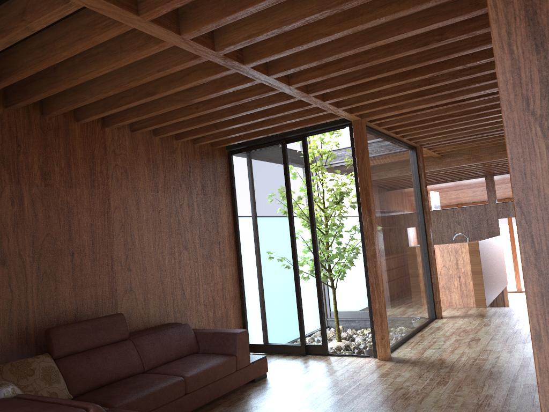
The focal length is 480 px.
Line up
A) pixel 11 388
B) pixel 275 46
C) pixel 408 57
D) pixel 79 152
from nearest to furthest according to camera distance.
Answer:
pixel 11 388 → pixel 275 46 → pixel 408 57 → pixel 79 152

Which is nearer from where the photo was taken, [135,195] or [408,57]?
[408,57]

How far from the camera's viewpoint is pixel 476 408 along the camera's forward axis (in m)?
3.06

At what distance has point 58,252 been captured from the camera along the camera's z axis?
139 inches

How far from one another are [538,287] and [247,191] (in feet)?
16.1

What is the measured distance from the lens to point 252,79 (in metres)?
3.25

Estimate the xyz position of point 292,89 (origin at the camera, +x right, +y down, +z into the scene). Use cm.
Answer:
(8, -88, 350)

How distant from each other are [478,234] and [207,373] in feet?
23.2

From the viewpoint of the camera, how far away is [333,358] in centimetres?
471

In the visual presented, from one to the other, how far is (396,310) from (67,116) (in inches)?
144

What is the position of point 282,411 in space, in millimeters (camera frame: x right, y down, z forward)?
(4, 1428, 3345)

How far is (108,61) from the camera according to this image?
9.05 ft

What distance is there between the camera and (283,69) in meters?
3.12

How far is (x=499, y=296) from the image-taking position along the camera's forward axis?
26.2ft

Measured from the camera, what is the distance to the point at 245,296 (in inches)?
210

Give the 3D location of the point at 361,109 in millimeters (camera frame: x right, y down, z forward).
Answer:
(722, -905, 4325)

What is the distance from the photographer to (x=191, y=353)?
4.04m

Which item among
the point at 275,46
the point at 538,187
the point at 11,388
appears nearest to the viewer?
the point at 538,187

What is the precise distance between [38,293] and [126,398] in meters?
1.03

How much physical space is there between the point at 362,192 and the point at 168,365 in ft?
7.63

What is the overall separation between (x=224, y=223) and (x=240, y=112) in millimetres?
1619

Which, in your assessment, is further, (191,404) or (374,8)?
(191,404)
